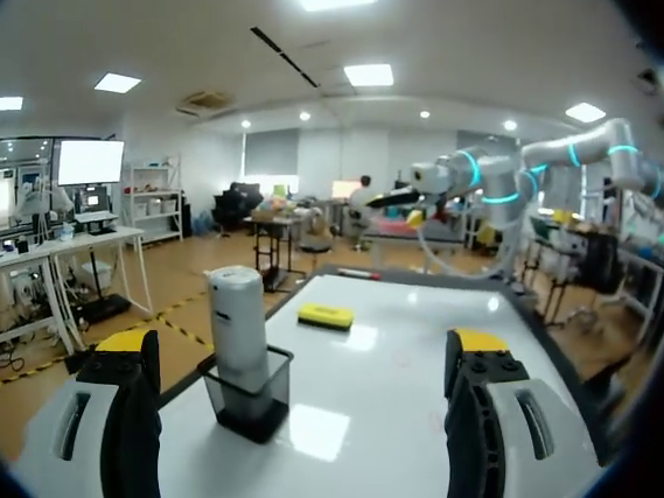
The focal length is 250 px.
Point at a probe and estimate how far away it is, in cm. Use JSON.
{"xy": [237, 323], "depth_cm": 19.2}
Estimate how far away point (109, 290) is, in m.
2.017
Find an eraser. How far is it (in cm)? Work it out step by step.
Location: (327, 315)
Endpoints: (297, 311), (353, 321)
Apparent size = √((353 − 297)² + (321 − 311)²) = 57 px
Actual size ≈ 11.3 cm
Distance = focal length × actual size / apparent size = 250 × 11.3 / 57 = 49.6 cm
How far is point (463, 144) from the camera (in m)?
4.161
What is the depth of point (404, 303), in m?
0.568
